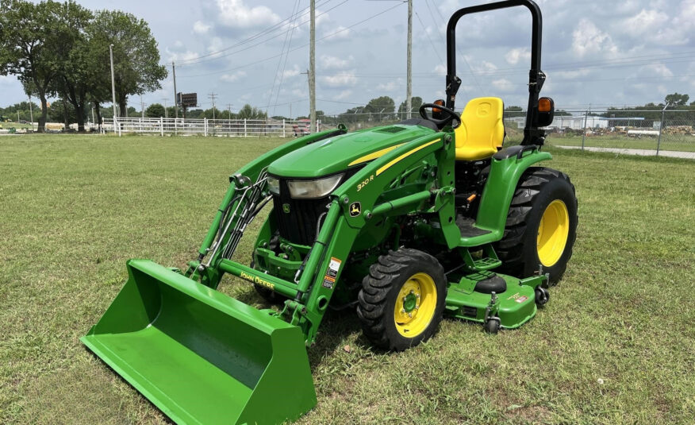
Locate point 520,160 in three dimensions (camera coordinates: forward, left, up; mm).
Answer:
(4207, -1474, 447)

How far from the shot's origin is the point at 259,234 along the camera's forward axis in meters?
3.85

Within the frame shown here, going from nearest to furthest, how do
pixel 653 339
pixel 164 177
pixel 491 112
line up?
1. pixel 653 339
2. pixel 491 112
3. pixel 164 177

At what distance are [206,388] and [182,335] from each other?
62cm

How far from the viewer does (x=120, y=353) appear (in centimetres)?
320

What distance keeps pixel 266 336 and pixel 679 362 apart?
2684 millimetres

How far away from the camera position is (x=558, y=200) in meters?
4.58

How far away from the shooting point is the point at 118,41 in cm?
4512

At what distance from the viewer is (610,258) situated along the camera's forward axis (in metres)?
5.37

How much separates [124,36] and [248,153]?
34422 millimetres

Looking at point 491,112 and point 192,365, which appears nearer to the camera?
point 192,365

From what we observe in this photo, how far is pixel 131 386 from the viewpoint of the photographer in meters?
2.94

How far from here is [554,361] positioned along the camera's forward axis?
10.6ft

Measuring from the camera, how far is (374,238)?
11.4ft

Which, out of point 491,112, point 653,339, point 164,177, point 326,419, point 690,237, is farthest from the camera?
point 164,177

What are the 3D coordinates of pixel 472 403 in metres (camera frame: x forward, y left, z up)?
(2.79, -0.71, -1.08)

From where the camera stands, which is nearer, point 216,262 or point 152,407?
point 152,407

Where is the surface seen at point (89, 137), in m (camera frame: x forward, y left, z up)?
(28.78, 15.09, 4.41)

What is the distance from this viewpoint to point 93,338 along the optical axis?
3.35 metres

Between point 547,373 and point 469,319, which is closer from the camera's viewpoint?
point 547,373

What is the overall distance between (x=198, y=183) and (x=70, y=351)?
7625mm

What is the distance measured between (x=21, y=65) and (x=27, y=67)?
438mm

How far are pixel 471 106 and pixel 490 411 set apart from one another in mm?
3063
